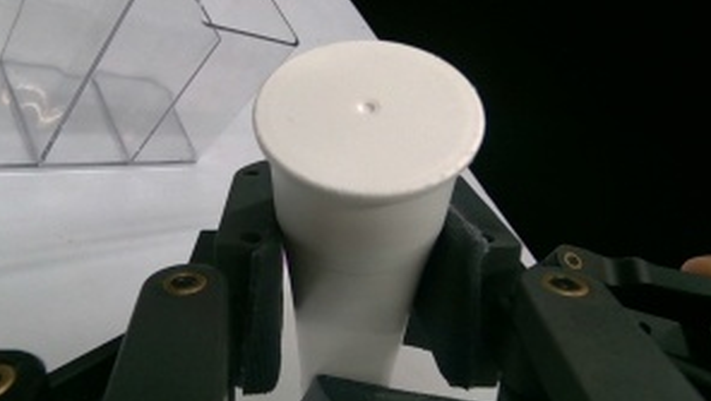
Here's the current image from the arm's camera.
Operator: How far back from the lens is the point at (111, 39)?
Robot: 16.0 cm.
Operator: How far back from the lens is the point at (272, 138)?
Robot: 7.3 cm.
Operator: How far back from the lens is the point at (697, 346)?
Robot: 13.8 cm.
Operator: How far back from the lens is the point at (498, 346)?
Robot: 8.8 cm.
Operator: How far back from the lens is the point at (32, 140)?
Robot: 18.0 cm.
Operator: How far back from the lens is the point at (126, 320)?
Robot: 18.8 cm.
